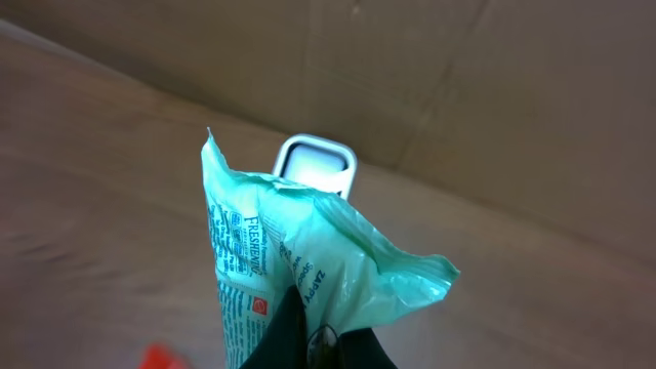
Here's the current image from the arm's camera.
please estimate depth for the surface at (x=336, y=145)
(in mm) 375 millimeters
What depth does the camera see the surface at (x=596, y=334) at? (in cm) 39.1 centimeters
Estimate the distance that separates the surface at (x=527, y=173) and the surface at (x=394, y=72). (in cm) 20.6 centimeters
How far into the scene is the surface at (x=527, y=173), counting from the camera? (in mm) 396 millimeters
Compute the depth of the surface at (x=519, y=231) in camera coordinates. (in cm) 44.5 centimeters
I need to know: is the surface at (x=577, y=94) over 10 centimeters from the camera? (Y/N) Y
